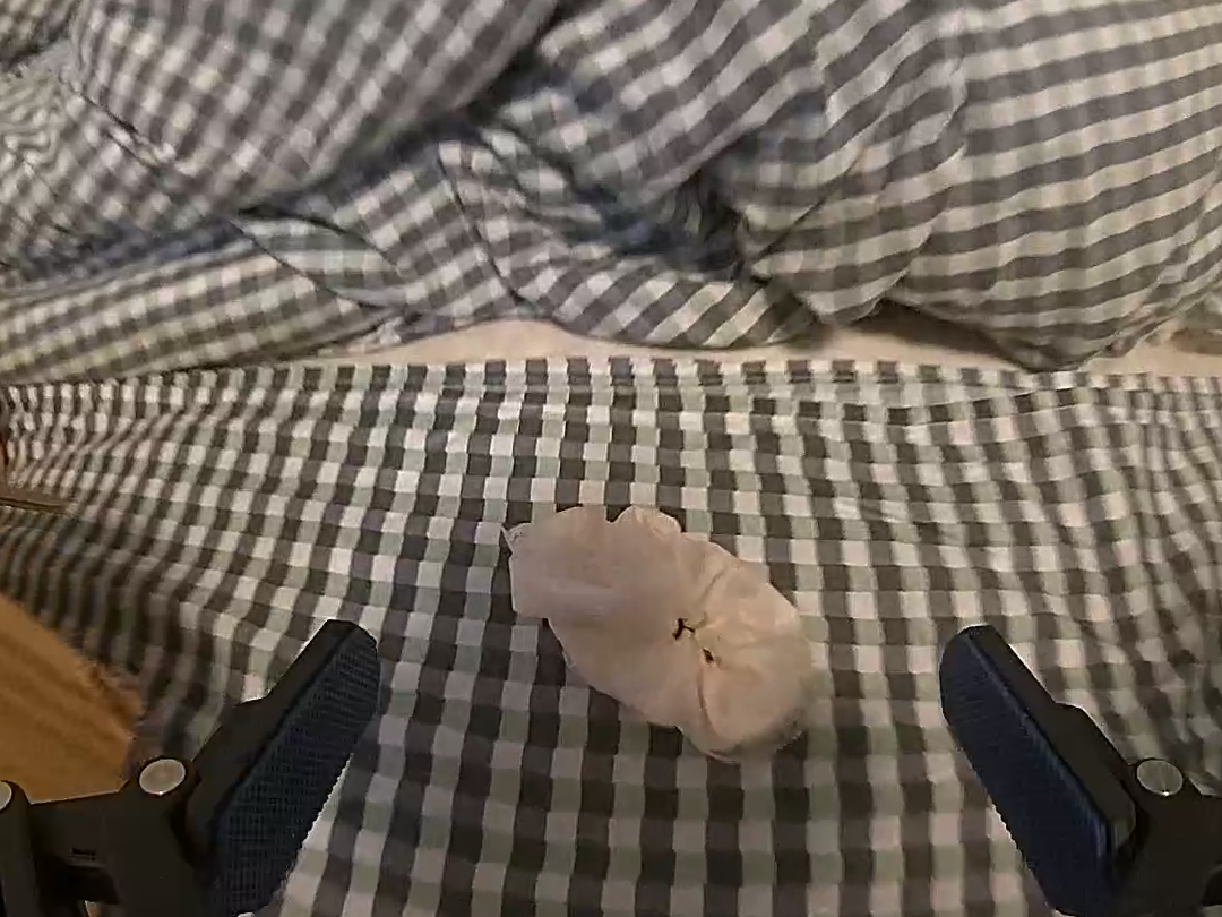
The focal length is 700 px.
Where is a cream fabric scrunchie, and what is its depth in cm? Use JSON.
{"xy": [669, 637], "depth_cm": 19.4}
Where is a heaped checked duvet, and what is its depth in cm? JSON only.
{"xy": [686, 54], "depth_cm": 22.4}
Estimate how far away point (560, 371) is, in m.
0.298
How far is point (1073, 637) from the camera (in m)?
0.207
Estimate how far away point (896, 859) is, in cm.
16.5
